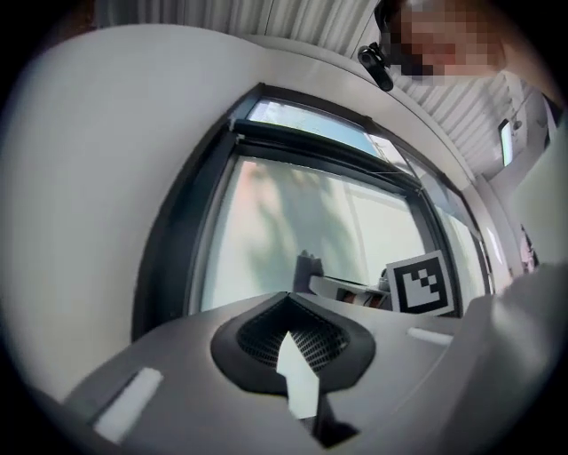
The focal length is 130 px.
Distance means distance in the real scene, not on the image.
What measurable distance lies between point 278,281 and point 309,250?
0.109 m

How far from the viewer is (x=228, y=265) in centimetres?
27.7

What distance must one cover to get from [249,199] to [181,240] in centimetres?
20.9

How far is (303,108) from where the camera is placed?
0.831 meters

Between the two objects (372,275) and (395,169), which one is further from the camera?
(395,169)

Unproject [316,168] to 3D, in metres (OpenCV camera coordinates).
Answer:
(0.114, -0.211, 0.468)

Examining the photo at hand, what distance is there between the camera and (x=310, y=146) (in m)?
0.386

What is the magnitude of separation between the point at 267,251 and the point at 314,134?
39.5 centimetres

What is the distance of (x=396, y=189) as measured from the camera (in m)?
0.514

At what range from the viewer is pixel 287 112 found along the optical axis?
73.6 centimetres

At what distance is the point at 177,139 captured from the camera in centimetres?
21.7

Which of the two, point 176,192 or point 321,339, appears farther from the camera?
point 176,192

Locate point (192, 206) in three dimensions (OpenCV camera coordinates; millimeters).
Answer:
(-178, -36, 224)

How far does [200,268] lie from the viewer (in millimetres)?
218

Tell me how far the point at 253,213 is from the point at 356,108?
4.336 ft

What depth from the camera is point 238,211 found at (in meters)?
0.339

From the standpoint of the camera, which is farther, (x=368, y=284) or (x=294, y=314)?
(x=368, y=284)
